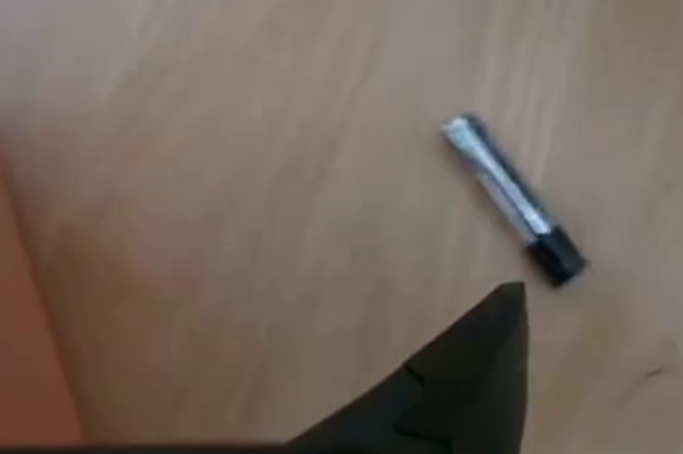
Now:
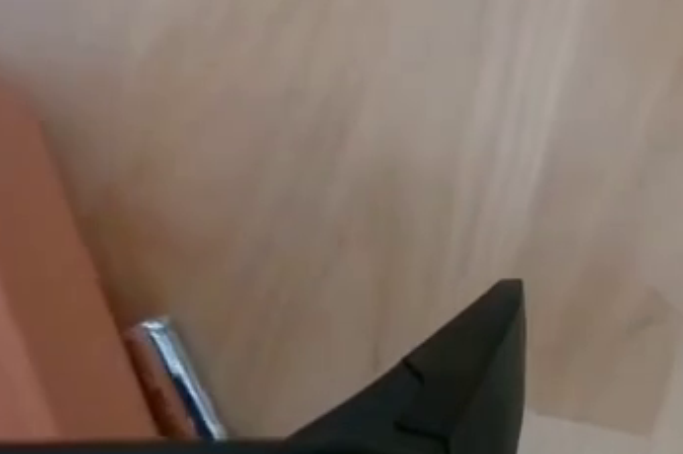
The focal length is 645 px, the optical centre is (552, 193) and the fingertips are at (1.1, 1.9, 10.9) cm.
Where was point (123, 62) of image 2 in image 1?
[90, 99]
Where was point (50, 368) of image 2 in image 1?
out of view
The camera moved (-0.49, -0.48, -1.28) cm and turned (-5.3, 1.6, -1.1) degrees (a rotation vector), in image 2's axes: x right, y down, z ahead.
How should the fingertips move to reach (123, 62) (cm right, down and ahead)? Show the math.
Same point in image 1: (90, 99)
Lens distortion: small
Without the rotation = (90, 99) rotated by (5.3, -1.6, 1.1) degrees = (56, 25)
Parallax in x = 56 - 123 = -67 px
Pixels from centre = 56 - 552 = -496 px
Depth = (focal length * move right - pixels from centre * move ahead) / parallax = (645 * (-0.49) - (-496) * (-1.28)) / (-67) = (-316.05 - 634.88) / (-67) = -950.93 / (-67) = 14.2 cm
Right of the camera ≈ -9.6 cm
Down from the camera ≈ -2.9 cm
Offset = (right, down, depth) - fingertips = (-9.6, -2.9, 14.2) - (1.1, 1.9, 10.9) = (-10.7, -4.8, 3.3) cm
Between the fingers? no
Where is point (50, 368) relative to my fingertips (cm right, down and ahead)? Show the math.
Same point in image 1: out of view, so can't triangulate
Depth ≈ 9.9 cm
Right of the camera = (x - centre x) * depth / focal length = (50 - 552) * 9.9 / 645 = -7.7 cm
Down from the camera = (y - centre y) * depth / focal length = (368 - 193) * 9.9 / 645 = 2.7 cm
Offset = (right, down, depth) - fingertips = (-7.7, 2.7, 9.9) - (1.1, 1.9, 10.9) = (-8.8, 0.8, -1.0) cm
Between the fingers? no
